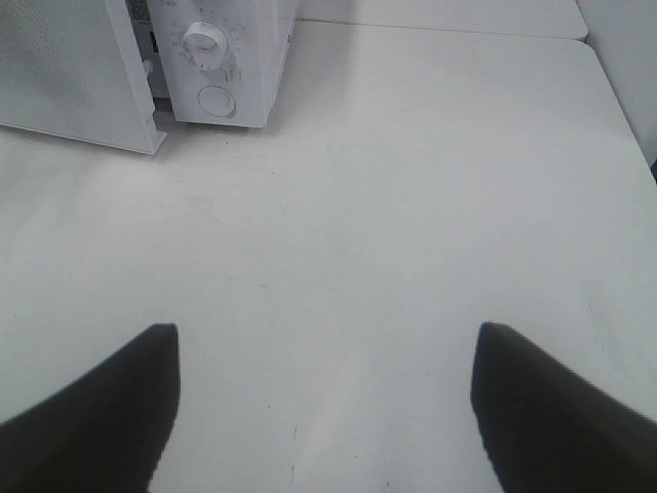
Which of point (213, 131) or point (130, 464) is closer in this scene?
point (130, 464)

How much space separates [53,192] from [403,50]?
43.3cm

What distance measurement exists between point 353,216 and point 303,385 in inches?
6.54

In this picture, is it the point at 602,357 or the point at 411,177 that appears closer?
the point at 602,357

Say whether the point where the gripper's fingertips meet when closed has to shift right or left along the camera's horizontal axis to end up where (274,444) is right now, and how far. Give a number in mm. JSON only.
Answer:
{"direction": "left", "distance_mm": 36}

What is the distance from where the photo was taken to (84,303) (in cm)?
40.6

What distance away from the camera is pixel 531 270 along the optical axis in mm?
437

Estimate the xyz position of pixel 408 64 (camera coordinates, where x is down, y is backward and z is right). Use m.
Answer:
(-0.199, -0.631, 0.097)

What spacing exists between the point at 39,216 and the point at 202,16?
0.227 metres

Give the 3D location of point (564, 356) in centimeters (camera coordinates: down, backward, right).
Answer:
(9.8, -38.7, 17.6)

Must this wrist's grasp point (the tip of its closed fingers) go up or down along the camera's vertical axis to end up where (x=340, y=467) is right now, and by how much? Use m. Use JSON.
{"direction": "down", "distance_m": 0.125}

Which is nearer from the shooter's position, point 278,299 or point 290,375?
point 290,375

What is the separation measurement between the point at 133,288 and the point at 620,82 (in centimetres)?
57.2

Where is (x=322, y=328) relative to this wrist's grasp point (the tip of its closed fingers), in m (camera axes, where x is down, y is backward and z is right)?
(0.047, -0.276, -0.005)

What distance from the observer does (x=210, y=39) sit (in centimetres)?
43.0

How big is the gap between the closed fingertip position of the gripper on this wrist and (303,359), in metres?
0.268

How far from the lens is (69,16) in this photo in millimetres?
404

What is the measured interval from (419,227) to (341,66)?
10.30 inches

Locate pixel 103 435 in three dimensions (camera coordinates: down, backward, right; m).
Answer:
(0.033, -0.081, -0.035)

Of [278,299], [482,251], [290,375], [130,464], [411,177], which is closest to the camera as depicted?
[130,464]

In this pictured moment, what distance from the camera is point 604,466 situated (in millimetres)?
71

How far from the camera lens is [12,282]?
41.5 centimetres

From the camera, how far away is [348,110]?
570mm

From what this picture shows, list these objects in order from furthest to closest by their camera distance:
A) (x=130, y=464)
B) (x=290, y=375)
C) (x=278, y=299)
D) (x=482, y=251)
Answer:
1. (x=482, y=251)
2. (x=278, y=299)
3. (x=290, y=375)
4. (x=130, y=464)

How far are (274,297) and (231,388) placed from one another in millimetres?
79

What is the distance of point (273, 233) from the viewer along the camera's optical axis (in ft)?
1.490

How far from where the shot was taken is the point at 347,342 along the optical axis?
38.9cm
